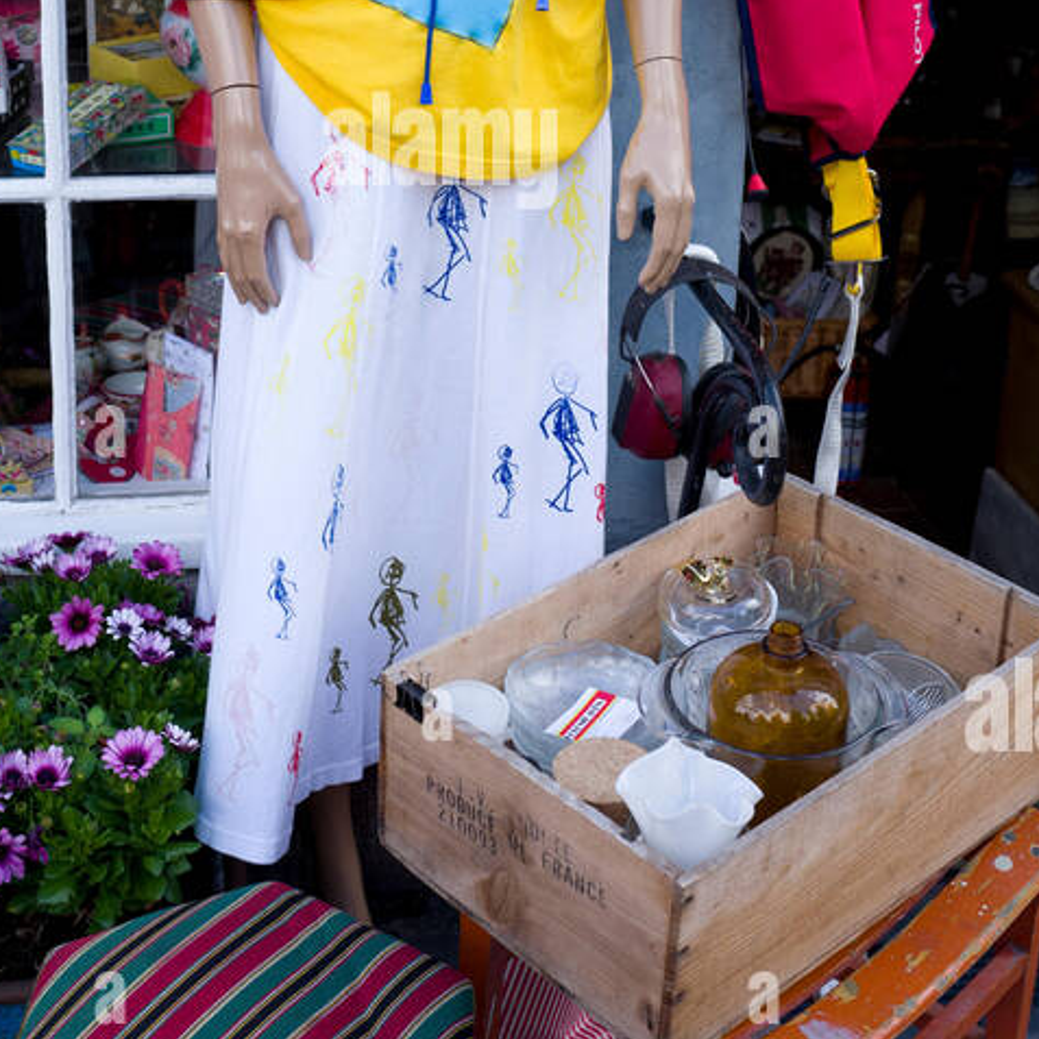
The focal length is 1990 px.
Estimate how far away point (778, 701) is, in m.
2.295
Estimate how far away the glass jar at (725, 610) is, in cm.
251.8
